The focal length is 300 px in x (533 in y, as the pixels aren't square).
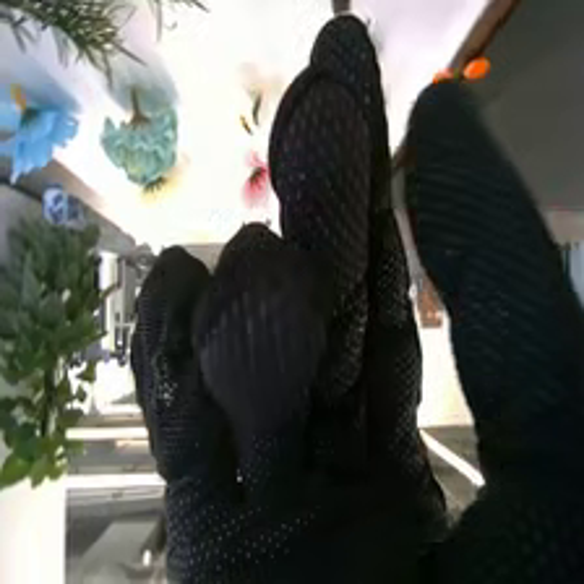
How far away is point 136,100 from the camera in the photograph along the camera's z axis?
205mm

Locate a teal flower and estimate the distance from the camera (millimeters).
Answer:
(142, 142), 208 millimeters

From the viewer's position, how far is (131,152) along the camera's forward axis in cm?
20.9

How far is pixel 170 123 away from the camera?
20.9cm

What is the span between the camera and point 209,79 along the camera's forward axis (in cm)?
19.8
